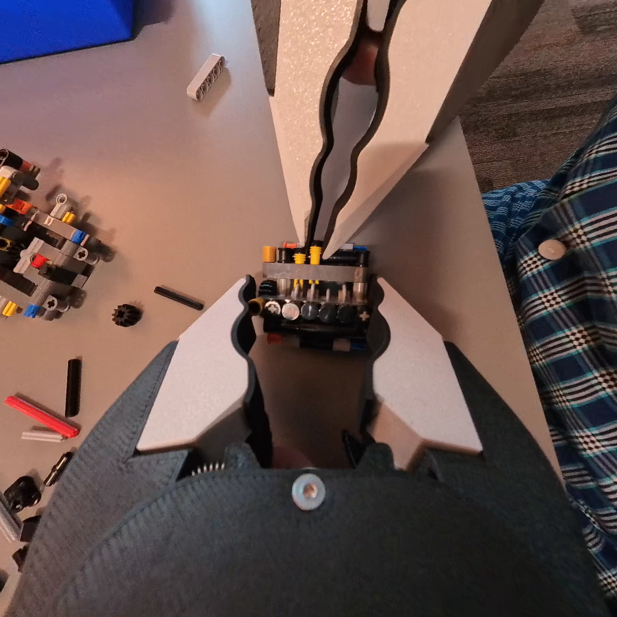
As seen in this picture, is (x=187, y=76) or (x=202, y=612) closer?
(x=202, y=612)

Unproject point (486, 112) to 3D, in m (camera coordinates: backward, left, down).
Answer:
(-1.033, -0.698, -0.768)

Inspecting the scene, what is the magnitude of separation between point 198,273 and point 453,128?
18.7cm

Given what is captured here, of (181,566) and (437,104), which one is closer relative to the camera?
(181,566)

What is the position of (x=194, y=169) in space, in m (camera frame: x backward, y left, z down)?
(-0.180, 0.077, -0.094)

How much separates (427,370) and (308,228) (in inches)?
3.23

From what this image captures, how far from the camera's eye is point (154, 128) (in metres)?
0.191

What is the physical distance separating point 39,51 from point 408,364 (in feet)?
1.165

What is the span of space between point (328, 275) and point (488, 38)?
0.096 metres

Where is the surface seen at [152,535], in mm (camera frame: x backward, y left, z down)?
(-44, 26, 37)

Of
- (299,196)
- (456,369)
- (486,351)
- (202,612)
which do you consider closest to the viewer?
(202,612)

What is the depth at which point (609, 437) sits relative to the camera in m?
0.112

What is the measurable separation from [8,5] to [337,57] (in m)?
0.266

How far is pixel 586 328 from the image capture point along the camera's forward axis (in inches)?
4.65

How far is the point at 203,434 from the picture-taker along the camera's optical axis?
63 mm

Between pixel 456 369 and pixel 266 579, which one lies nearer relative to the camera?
pixel 266 579

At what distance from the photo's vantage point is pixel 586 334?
0.118 m

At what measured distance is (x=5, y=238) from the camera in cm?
16.2

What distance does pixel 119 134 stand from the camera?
0.193 meters

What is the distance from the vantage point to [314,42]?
0.291ft

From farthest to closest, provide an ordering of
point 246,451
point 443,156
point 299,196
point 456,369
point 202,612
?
point 443,156, point 299,196, point 456,369, point 246,451, point 202,612

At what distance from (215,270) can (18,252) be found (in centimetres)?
12.6

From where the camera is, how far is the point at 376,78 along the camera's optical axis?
10.7cm
